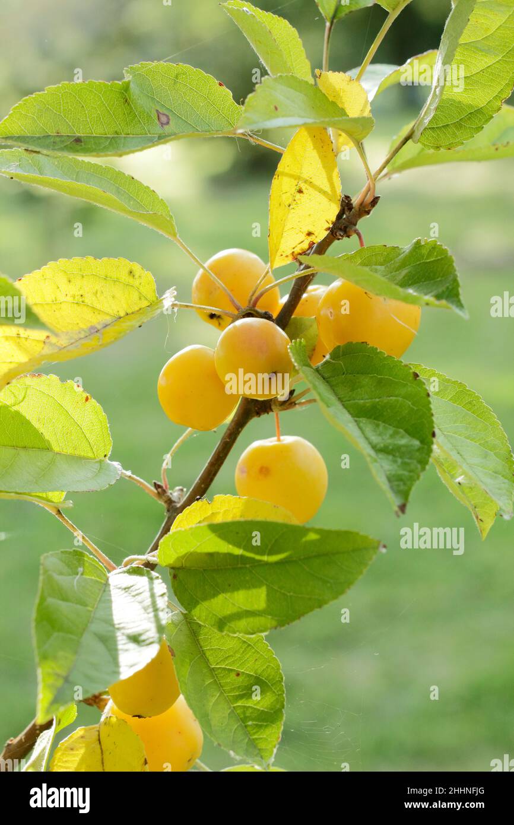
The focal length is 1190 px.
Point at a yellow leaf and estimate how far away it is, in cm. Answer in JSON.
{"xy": [304, 194], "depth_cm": 30.5}
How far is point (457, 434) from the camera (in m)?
0.309
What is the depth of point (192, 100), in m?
0.294
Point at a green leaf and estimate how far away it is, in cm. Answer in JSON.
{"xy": [260, 571], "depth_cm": 27.8}
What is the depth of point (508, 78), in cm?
30.4
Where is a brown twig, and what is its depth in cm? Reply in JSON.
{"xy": [253, 406], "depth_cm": 32.4}
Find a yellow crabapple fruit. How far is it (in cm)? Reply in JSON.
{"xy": [365, 319], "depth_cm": 30.0}
